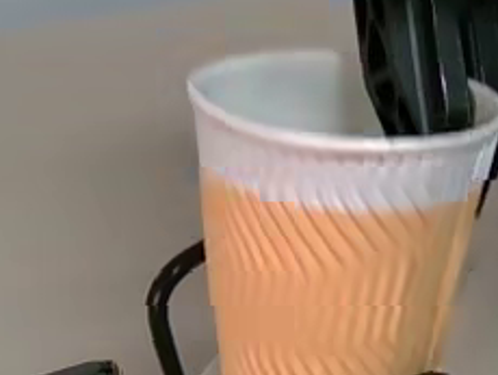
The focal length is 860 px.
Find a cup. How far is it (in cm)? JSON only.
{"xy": [334, 222], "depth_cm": 17.1}
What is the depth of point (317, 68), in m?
0.213
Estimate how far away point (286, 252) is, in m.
0.179
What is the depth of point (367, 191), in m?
0.167
